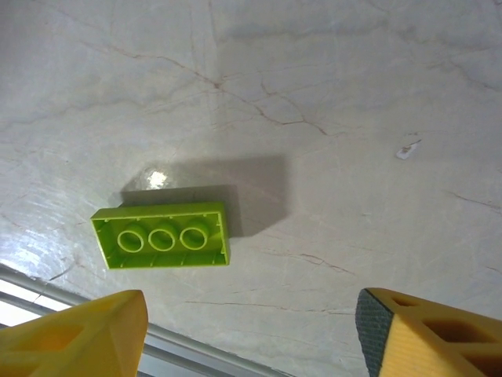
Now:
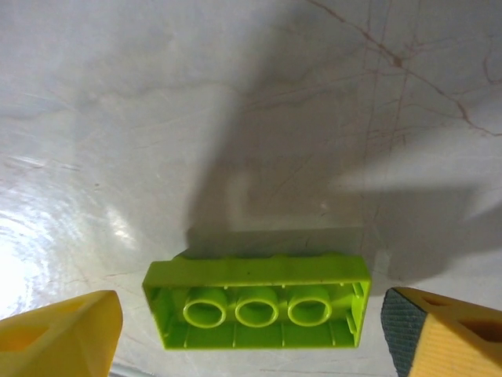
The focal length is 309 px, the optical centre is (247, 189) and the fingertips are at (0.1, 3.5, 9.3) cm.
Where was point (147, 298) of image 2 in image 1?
[95, 231]
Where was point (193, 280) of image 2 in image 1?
[119, 215]
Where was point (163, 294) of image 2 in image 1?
[104, 228]
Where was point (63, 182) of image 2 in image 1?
[48, 160]
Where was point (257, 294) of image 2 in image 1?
[160, 226]
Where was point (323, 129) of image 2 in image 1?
[186, 123]
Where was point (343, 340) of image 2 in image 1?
[219, 260]
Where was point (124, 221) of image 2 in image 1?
[83, 183]
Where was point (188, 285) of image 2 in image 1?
[116, 218]
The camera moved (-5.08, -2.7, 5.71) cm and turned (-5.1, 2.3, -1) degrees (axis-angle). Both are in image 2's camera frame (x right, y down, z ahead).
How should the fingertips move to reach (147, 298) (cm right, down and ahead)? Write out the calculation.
Match in image 1: (95, 231)
Lens distortion: small
Corrected for the turn = (95, 231) rotated by (5.1, -2.3, 1) degrees = (80, 201)
Shift in y = 201 - 298 = -97 px
Pixels from centre = 201 - 189 = 12 px
Depth = (focal length × move down - pixels from centre × move ahead) / shift = (309 × (-2.7) - 12 × 5.71) / (-97) = (-834.3 - 68.52) / (-97) = -902.82 / (-97) = 9.3 cm
Right of the camera = (x - centre x) × depth / focal length = (147 - 247) × 9.3 / 309 = -3.0 cm
Down from the camera = (y - centre y) × depth / focal length = (298 - 189) × 9.3 / 309 = 3.3 cm
From the fingertips = (right, down, depth) - fingertips = (-3.0, 3.3, 9.3) - (0.1, 3.5, 9.3) = (-3.1, -0.2, 0.0) cm
Would closing now pinch that exact spot? maybe
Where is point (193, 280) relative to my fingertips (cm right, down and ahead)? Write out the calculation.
Match in image 1: (119, 215)
Lens distortion: small
Corrected for the turn = (119, 215) rotated by (5.1, -2.3, 1) degrees = (104, 185)
Shift in y = 185 - 280 = -95 px
Pixels from centre = 185 - 189 = -4 px
Depth = (focal length × move down - pixels from centre × move ahead) / shift = (309 × (-2.7) - (-4) × 5.71) / (-95) = (-834.3 - (-22.84)) / (-95) = -811.46 / (-95) = 8.5 cm
Right of the camera = (x - centre x) × depth / focal length = (193 - 247) × 8.5 / 309 = -1.5 cm
Down from the camera = (y - centre y) × depth / focal length = (280 - 189) × 8.5 / 309 = 2.5 cm
From the fingertips = (right, down, depth) - fingertips = (-1.5, 2.5, 8.5) - (0.1, 3.5, 9.3) = (-1.6, -1.0, -0.8) cm
Would closing now pinch that exact spot? maybe
